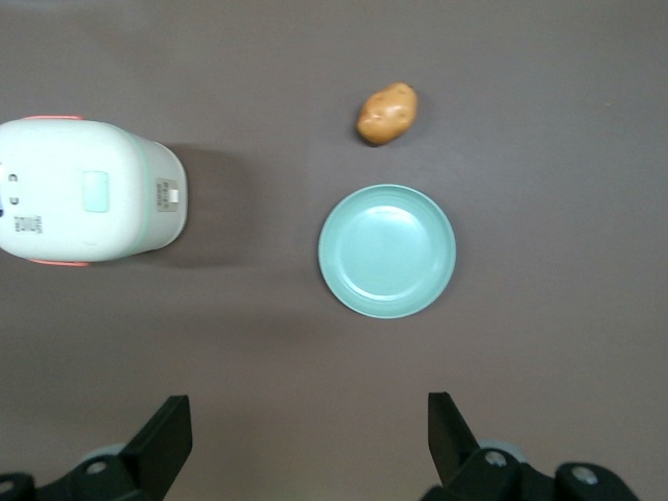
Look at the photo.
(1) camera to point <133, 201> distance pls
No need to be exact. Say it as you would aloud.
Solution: forty-five centimetres
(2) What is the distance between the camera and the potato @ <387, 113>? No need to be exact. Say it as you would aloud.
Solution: fifty-four centimetres
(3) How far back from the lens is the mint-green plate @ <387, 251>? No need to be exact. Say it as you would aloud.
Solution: sixty-one centimetres
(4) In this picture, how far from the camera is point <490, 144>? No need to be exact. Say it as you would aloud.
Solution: fifty-nine centimetres
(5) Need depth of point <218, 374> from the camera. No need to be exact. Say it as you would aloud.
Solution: sixty-five centimetres
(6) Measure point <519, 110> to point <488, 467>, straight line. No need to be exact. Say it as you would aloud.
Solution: sixty centimetres
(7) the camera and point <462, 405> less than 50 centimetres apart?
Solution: nope
